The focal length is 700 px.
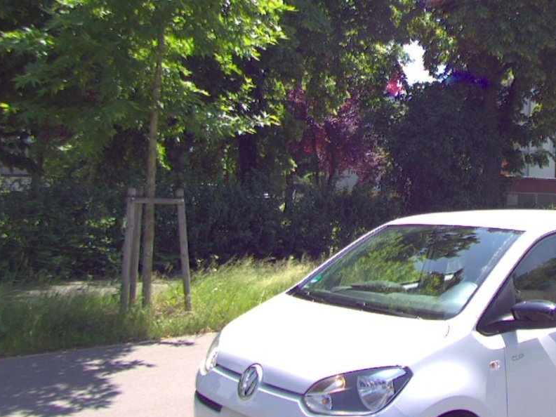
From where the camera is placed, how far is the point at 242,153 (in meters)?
20.6

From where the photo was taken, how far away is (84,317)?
6.79m

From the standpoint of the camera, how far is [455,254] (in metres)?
5.02

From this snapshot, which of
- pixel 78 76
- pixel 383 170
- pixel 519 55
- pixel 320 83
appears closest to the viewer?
pixel 78 76

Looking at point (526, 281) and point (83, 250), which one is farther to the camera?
point (83, 250)

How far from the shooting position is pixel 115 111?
732cm

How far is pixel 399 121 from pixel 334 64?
23.4 ft

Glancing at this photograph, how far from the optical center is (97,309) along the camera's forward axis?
6844mm

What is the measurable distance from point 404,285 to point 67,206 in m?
7.29

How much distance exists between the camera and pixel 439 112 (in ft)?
47.1

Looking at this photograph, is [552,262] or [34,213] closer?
[552,262]

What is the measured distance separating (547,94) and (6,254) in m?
14.8

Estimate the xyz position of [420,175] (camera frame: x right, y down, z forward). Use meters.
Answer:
(3.42, -0.75, 16.24)

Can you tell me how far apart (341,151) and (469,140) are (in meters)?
16.7

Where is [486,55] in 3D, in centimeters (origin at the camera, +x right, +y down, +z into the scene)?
(545, -383, 1766)

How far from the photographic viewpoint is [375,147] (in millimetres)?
16323

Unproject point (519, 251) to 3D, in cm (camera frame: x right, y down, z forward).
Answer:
(128, 22, 357)

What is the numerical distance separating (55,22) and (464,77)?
13211mm

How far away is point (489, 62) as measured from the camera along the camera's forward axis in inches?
718

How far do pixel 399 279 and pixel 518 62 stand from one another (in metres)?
11.5

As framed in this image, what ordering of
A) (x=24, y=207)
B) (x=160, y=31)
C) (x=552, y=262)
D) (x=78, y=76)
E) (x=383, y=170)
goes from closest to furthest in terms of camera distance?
(x=552, y=262), (x=160, y=31), (x=78, y=76), (x=24, y=207), (x=383, y=170)

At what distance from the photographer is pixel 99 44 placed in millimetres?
6876
